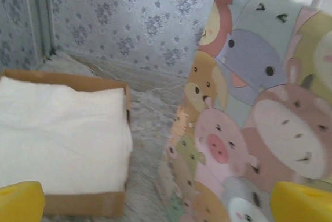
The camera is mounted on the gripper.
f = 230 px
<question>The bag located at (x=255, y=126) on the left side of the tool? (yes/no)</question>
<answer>no</answer>
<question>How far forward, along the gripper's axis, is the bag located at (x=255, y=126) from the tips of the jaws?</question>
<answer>Approx. 59 mm.</answer>
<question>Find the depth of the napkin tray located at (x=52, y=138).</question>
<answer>Roughly 306 mm from the viewpoint.</answer>
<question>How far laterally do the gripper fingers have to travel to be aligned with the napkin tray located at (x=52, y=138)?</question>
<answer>Roughly 140 mm left for the napkin tray located at (x=52, y=138).</answer>
